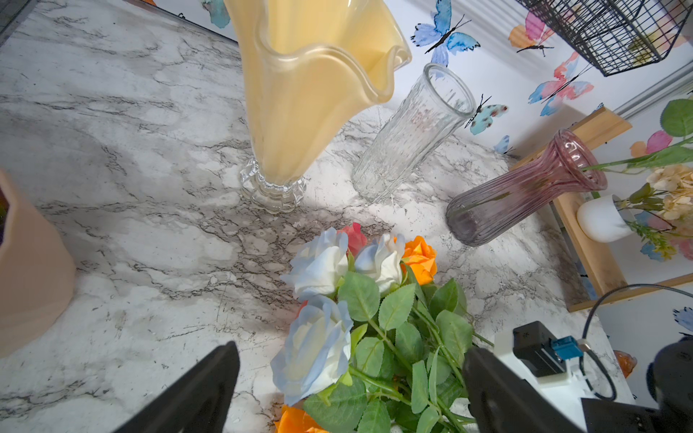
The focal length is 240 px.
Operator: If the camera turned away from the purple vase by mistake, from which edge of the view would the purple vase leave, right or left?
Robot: right
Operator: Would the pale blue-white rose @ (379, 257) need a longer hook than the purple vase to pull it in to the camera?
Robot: no
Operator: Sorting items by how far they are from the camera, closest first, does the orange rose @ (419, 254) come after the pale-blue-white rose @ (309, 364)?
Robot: yes
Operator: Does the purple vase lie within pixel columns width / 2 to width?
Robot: yes
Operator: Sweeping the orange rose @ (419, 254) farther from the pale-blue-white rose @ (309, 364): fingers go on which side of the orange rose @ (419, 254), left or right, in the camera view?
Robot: left
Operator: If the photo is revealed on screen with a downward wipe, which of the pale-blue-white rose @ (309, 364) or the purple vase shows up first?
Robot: the purple vase
